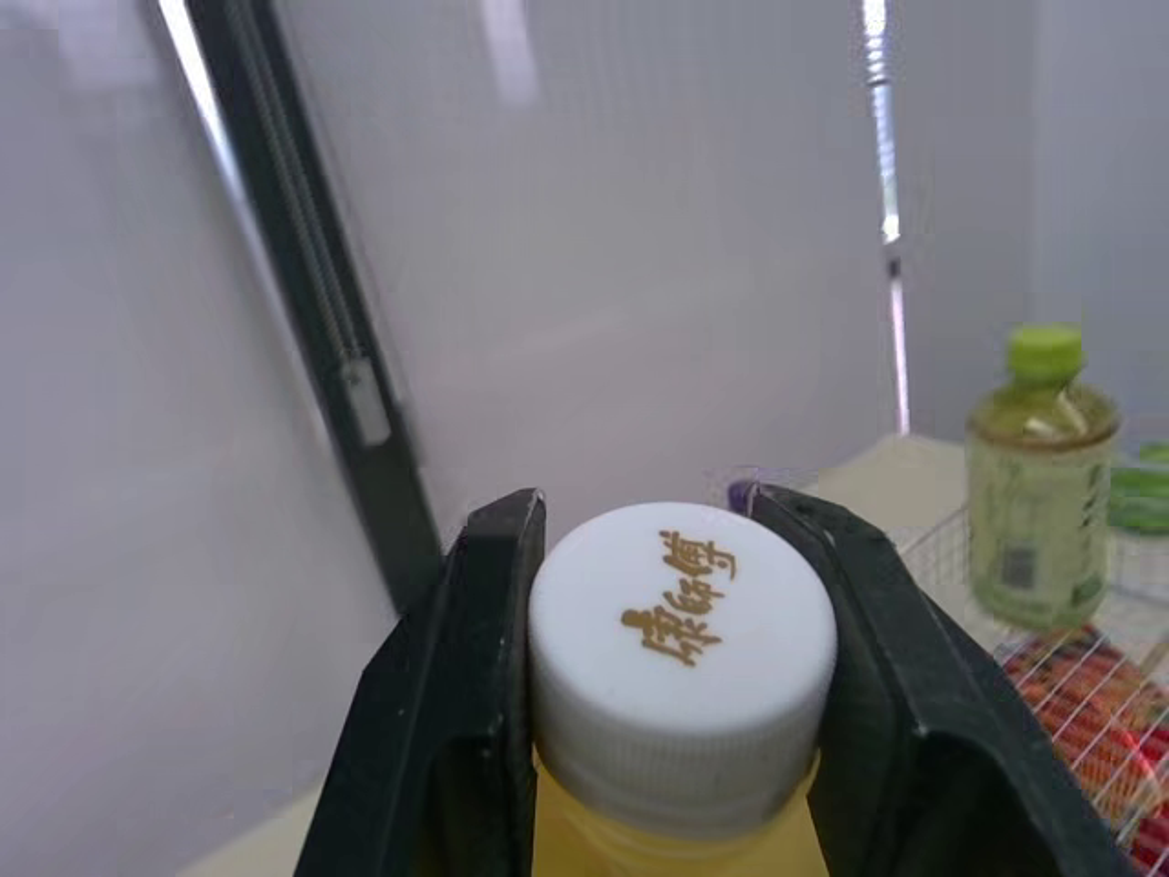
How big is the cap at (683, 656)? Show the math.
Real size ≈ 3.4 cm
Edge pixels: (683, 505), (683, 835)
Apparent size = 835 - 505 = 330 px
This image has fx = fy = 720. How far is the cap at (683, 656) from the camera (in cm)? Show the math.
Depth = focal length · real size / apparent size = 720 · 3.4 / 330 = 7.4 cm
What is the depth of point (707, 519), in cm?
8.3
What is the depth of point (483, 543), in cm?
7.8
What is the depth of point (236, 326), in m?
0.55
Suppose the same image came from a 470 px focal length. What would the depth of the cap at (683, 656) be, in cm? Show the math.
Depth = focal length · real size / apparent size = 470 · 3.4 / 330 = 4.8 cm
